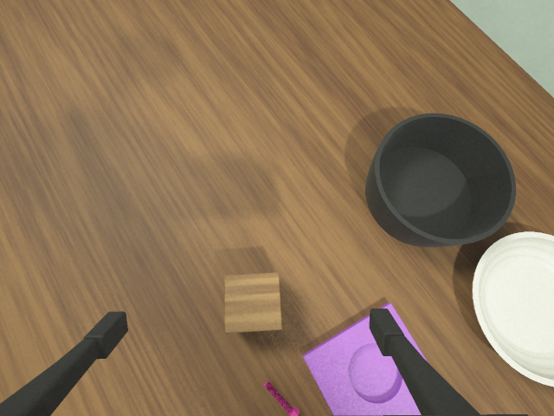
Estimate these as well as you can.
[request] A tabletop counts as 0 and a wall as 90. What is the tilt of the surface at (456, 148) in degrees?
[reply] 81 degrees
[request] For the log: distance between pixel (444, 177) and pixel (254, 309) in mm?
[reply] 203 mm
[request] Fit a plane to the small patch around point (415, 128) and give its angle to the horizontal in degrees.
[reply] 84 degrees
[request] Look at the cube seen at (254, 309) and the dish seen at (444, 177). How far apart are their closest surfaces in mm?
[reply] 92 mm
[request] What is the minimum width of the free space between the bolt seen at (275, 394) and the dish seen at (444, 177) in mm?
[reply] 147 mm
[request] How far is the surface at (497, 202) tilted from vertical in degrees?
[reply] 6 degrees
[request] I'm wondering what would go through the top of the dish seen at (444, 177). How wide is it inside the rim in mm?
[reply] 99 mm
